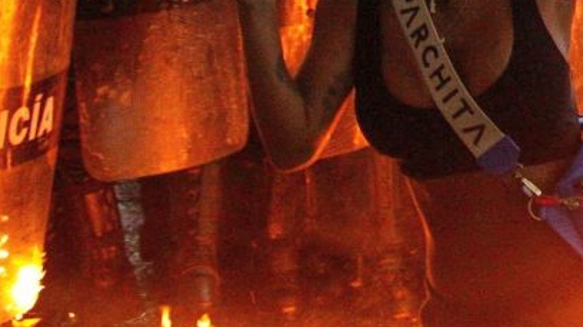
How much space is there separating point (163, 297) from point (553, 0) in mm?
3278

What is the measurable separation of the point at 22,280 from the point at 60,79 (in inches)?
23.9

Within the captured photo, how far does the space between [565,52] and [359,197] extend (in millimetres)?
3175

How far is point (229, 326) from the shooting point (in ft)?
18.6

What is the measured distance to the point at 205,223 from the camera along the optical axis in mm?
5582

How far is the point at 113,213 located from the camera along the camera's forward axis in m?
5.61

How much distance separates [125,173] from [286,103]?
2107 mm

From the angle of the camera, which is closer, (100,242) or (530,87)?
(530,87)

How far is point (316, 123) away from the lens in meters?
2.80

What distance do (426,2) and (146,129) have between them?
6.93ft

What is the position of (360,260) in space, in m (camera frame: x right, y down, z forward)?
(0.28, 0.39, 6.00)

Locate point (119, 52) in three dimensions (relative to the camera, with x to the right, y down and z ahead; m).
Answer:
(-0.54, -0.35, 4.69)

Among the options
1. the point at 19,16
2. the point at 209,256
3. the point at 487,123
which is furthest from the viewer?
the point at 209,256

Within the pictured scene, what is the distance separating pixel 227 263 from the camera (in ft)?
20.4

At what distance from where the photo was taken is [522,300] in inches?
109

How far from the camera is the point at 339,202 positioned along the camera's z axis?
6.04 metres

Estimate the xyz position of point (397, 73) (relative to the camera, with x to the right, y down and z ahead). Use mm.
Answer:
(204, -173, 2826)

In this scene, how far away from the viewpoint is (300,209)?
5941 millimetres

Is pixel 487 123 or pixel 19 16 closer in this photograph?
pixel 487 123

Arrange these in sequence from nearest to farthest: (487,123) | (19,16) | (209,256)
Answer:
(487,123) < (19,16) < (209,256)

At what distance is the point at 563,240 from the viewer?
2.76 m

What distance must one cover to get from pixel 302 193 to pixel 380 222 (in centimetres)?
33

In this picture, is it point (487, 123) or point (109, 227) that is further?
point (109, 227)
